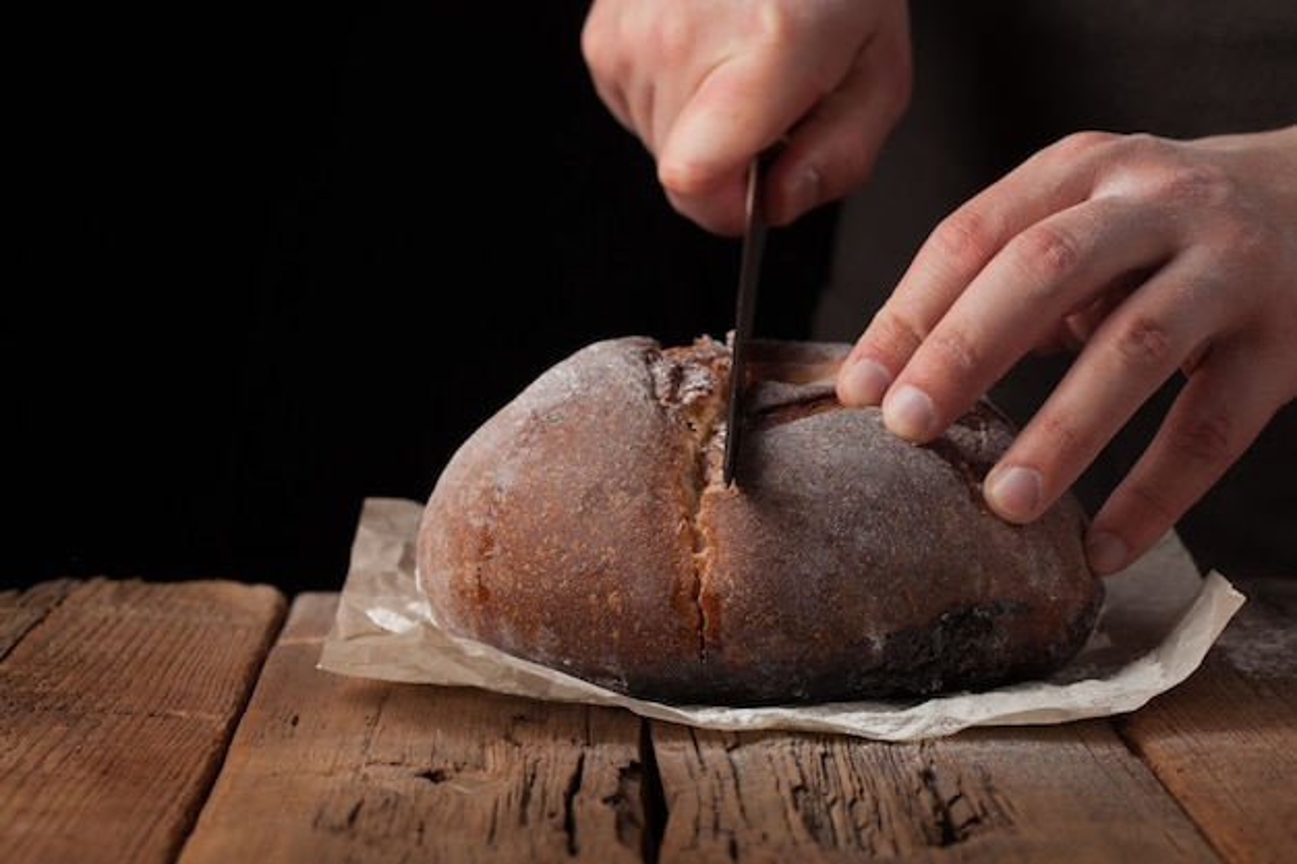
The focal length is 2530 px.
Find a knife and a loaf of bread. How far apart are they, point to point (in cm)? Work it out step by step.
Knife: pixel (746, 311), depth ~ 74.8 cm
Loaf of bread: pixel (746, 556), depth ~ 73.2 cm
Offset across the image ~ 7.2 cm
Depth offset = 74.8 - 73.2 = 1.6 cm
Straight-line distance = sqrt(offset across the image**2 + depth offset**2) = sqrt(7.2**2 + 1.6**2) = 7.4 cm
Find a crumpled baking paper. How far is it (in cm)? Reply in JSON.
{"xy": [1090, 684], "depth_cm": 75.2}
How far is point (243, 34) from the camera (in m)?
1.112
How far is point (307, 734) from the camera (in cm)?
73.1
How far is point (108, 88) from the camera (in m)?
1.098
